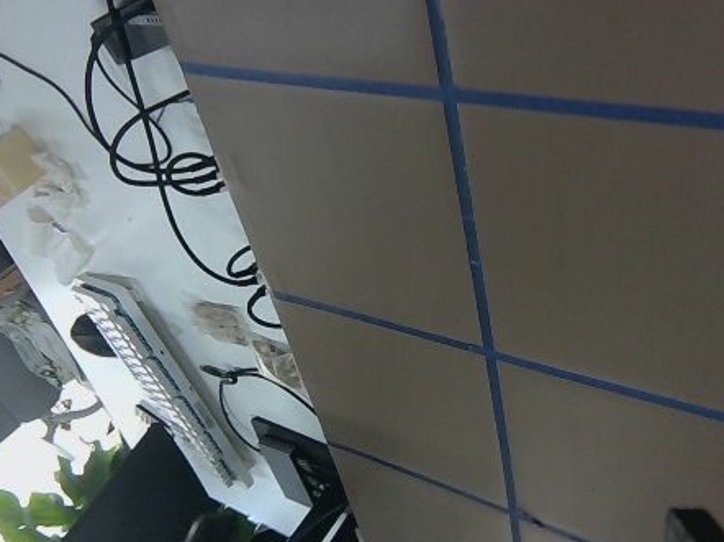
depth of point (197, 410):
118.8 centimeters
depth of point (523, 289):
56.1 centimeters
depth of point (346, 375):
78.1 centimeters
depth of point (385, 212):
58.7 centimeters
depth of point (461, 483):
80.3 centimeters
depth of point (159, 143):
78.9 centimeters
